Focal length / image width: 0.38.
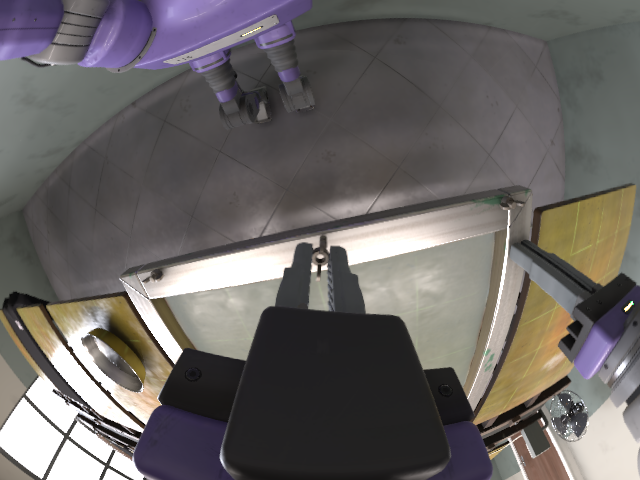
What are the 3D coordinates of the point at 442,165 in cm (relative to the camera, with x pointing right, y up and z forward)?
(63.2, 38.4, 110.0)

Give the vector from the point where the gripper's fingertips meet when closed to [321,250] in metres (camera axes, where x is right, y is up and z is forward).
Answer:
(0.001, 0.004, -0.018)

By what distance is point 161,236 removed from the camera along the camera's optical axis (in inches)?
49.93

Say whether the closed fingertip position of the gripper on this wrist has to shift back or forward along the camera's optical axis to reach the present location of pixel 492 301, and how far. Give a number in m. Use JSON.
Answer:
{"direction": "forward", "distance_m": 0.063}

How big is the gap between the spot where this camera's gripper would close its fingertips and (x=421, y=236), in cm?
8.8

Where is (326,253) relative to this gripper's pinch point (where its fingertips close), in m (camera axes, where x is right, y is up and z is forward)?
(0.004, 0.002, -0.007)

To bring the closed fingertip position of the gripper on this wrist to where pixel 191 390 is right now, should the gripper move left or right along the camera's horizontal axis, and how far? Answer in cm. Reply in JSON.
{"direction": "left", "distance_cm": 3.1}

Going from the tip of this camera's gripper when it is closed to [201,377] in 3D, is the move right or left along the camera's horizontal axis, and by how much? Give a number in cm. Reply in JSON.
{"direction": "left", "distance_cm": 3.0}

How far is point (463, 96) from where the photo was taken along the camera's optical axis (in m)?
0.951

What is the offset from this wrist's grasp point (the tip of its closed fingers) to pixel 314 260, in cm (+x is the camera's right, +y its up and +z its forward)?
(-0.4, -0.3, -0.5)

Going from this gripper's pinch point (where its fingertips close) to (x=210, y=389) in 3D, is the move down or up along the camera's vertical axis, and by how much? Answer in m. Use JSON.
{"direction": "down", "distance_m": 0.026}

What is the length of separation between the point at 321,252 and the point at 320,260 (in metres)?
0.017

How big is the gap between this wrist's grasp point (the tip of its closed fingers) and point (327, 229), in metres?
0.031

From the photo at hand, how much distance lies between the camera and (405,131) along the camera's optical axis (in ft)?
3.429

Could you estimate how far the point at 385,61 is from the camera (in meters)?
0.913

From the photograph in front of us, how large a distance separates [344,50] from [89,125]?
5.027 feet

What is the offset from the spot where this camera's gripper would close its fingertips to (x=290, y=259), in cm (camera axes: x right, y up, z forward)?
(-2.5, -0.6, 3.1)

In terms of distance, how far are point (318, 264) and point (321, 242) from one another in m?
0.019

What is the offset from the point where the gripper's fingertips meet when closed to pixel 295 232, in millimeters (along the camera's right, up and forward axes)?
(-21, 17, 34)

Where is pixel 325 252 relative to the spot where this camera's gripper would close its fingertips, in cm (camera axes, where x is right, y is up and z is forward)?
(0.3, 0.2, -0.7)
